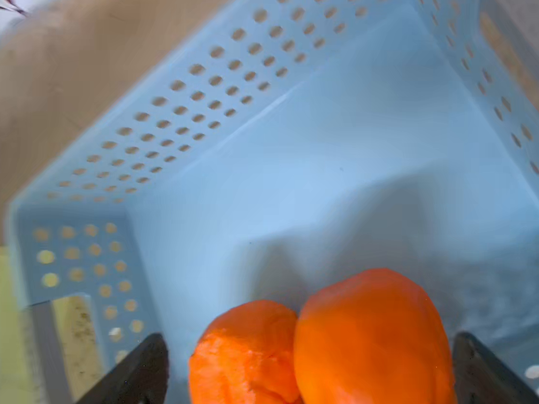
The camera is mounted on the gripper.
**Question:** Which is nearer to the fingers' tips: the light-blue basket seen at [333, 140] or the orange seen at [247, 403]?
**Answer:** orange

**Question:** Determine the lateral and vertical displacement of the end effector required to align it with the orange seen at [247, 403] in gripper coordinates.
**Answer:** left by 3.0 cm, then down by 7.6 cm

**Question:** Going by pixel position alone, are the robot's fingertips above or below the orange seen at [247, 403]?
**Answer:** above

